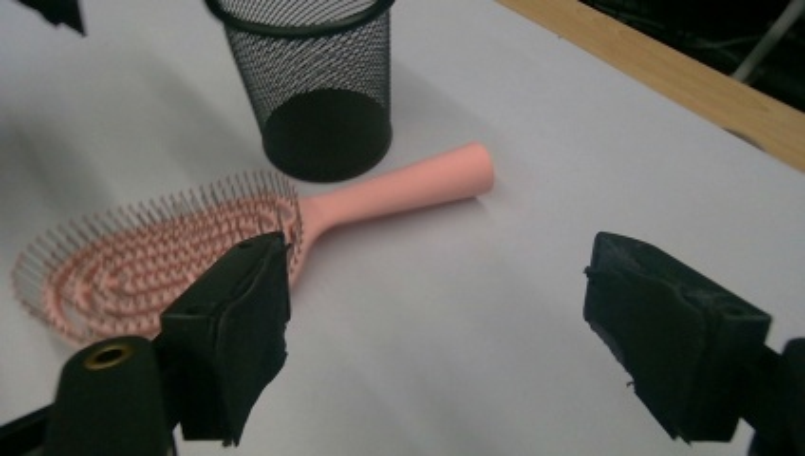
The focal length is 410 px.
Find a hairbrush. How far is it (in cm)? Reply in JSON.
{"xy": [107, 268], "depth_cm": 19.6}
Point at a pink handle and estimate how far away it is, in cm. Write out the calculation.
Position in the image: (454, 175)
Opposite edges: (323, 219), (491, 163)
Apparent size = √((491 − 323)² + (219 − 163)²) = 177 px
True size ≈ 9.4 cm
Distance = focal length × true size ÷ apparent size = 410 × 9.4 ÷ 177 = 21.8 cm
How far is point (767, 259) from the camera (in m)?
0.23
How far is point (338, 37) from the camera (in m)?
0.17
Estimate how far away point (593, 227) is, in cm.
23.3
